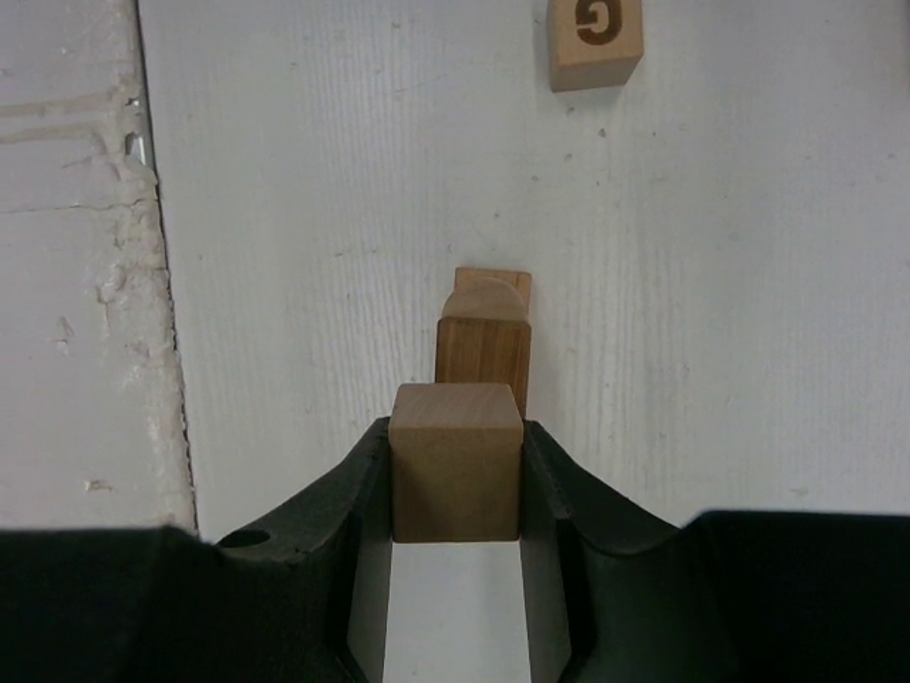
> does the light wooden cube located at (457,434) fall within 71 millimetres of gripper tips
Yep.
